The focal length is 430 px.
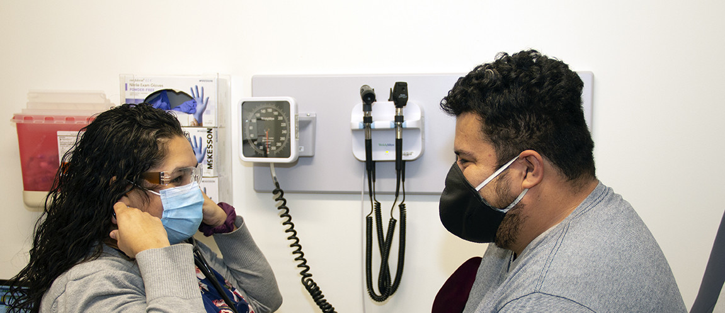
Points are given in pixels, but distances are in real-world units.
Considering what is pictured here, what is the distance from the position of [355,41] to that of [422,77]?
254 mm

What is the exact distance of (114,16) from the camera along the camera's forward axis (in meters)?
1.50

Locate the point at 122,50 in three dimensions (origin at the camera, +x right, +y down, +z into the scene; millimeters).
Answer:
(-841, -371, 1510)

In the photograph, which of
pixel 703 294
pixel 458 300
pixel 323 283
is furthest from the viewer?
pixel 323 283

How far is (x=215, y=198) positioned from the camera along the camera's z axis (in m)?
1.45

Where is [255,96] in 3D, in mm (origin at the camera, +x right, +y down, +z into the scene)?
(-362, -204, 1455)

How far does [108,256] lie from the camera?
101cm

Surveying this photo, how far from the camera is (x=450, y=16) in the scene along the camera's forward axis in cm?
140

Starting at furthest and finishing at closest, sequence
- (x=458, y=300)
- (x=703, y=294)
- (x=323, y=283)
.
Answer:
(x=323, y=283), (x=458, y=300), (x=703, y=294)

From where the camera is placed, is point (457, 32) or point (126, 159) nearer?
point (126, 159)

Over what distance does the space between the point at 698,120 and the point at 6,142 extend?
7.75ft

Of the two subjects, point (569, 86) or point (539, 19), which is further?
point (539, 19)

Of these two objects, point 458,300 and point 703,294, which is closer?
point 703,294

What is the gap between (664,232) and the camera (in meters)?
1.40

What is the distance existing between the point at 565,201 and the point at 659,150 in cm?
70

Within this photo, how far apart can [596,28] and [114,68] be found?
1623mm

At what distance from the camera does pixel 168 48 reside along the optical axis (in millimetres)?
1491

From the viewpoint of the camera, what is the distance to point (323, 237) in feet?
4.96

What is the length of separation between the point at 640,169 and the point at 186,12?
1.59 meters

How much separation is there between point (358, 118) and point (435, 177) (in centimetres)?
32

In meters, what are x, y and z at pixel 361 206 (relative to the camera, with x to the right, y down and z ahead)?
(0.00, 0.17, 1.45)

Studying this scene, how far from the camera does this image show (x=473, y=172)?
0.97 meters

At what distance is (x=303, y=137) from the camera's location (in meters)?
1.43
